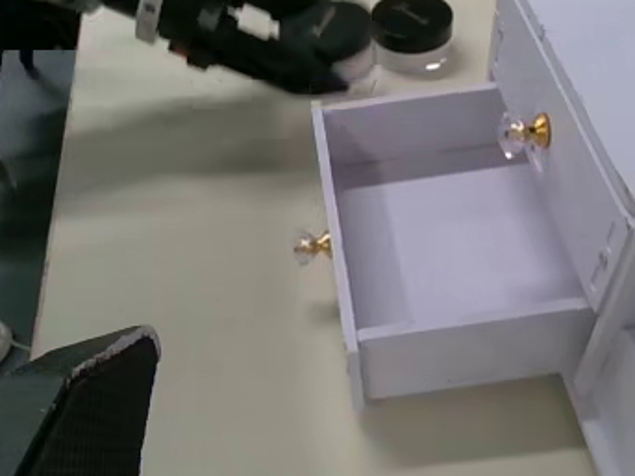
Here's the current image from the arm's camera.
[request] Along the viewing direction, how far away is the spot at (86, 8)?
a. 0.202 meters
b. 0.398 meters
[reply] b. 0.398 meters
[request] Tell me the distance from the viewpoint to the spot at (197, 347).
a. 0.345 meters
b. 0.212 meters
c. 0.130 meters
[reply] a. 0.345 meters
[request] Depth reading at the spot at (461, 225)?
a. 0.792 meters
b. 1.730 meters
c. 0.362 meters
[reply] c. 0.362 meters
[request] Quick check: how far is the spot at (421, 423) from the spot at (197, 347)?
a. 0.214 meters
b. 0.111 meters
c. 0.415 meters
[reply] b. 0.111 meters
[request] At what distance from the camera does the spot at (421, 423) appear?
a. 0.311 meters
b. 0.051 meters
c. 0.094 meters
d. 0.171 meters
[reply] a. 0.311 meters
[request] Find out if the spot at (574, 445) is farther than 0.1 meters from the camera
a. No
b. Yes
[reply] b. Yes
